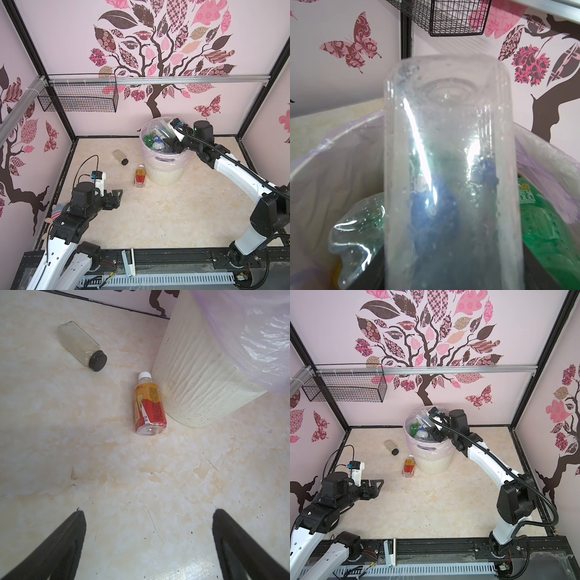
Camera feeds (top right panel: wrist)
distance camera to the point at column 300, row 11 (inches)	19
distance camera to the point at column 373, row 69 (inches)	26
distance camera to the point at column 368, row 136 (inches)	6
distance camera to the point at column 331, row 172 (inches)	6
distance camera to the point at column 338, row 83 (inches)	25
distance camera to the point at column 305, row 69 (inches)	22
distance camera to the point at column 458, row 46 (inches)	19
